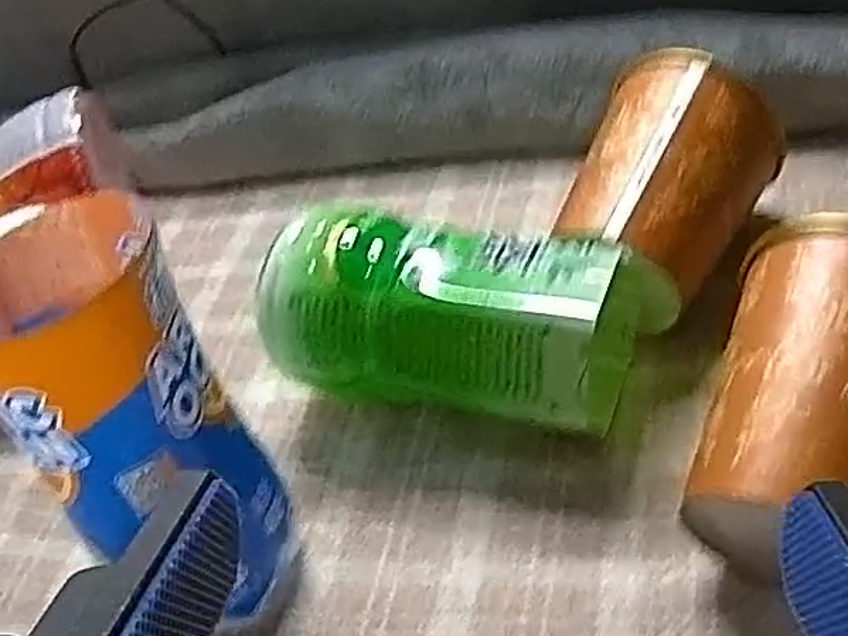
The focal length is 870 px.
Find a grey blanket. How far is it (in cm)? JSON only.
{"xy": [524, 91], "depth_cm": 39.4}
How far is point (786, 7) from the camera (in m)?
0.393
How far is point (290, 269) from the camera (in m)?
0.279
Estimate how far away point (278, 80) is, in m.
0.428
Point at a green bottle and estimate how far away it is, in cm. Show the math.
Location: (367, 302)
Edges: (259, 285), (634, 342)
Apparent size = sqrt((634 - 259)^2 + (342 - 285)^2) = 379 px
Actual size: about 12.3 cm
Depth = focal length * actual size / apparent size = 870 * 12.3 / 379 = 28.2 cm
